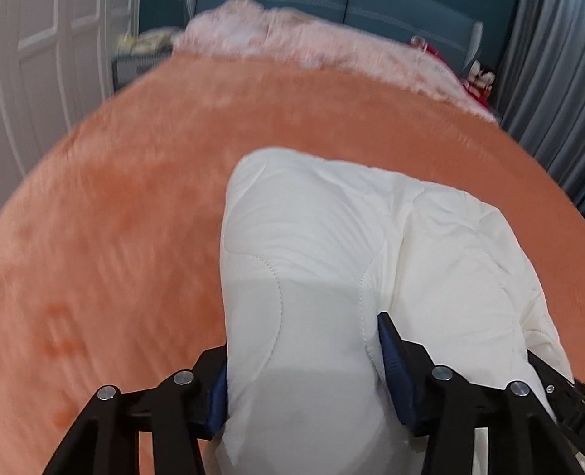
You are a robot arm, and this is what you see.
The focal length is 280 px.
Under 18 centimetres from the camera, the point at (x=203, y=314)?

no

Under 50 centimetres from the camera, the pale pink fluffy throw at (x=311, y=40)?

no

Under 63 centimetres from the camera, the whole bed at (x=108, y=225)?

yes

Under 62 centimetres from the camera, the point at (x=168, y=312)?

yes

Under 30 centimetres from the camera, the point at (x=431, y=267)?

yes

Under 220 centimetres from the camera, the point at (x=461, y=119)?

yes

